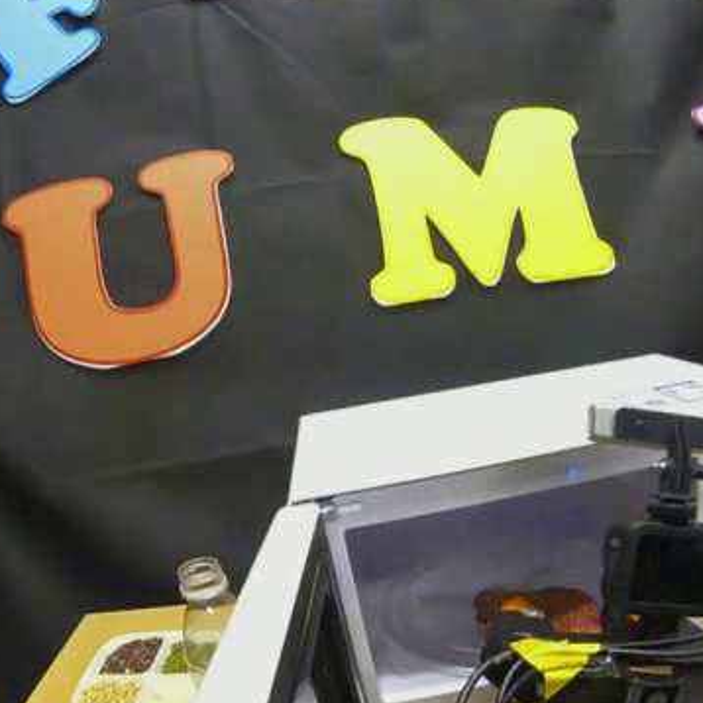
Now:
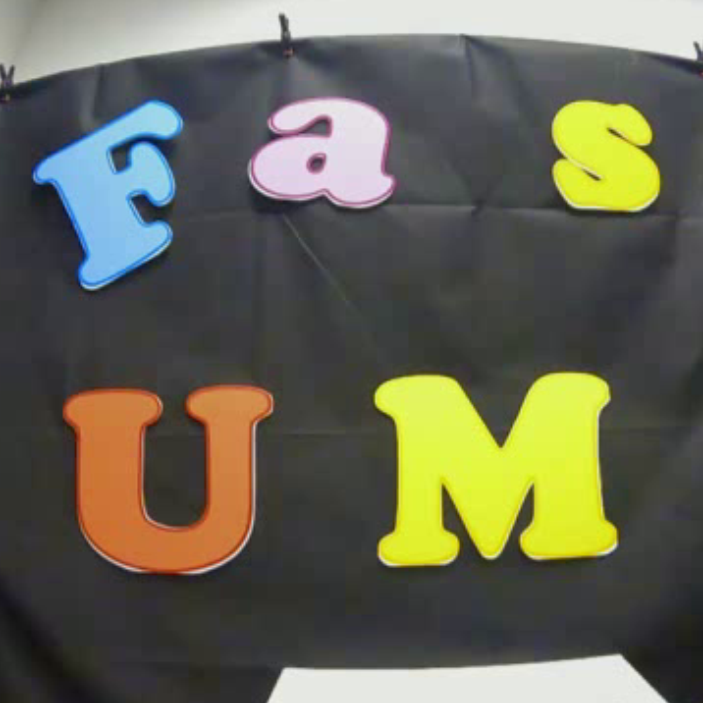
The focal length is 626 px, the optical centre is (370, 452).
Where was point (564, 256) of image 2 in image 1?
[508, 15]
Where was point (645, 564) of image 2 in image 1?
[647, 281]
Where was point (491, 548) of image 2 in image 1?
[489, 275]
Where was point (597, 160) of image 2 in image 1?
out of view
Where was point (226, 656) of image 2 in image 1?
[221, 444]
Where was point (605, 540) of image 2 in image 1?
[603, 260]
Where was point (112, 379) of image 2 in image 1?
[53, 176]
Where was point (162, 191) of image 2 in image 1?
[84, 4]
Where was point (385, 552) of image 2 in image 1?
[378, 292]
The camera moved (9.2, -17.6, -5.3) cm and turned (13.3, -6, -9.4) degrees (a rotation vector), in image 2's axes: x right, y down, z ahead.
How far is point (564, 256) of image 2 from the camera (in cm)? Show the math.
Same point in image 1: (508, 15)
Lens distortion: too large to triangulate
Estimated depth: about 84.2 cm
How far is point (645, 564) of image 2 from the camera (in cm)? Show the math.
Same point in image 1: (647, 281)
Lens distortion: too large to triangulate
Estimated depth: about 82.5 cm
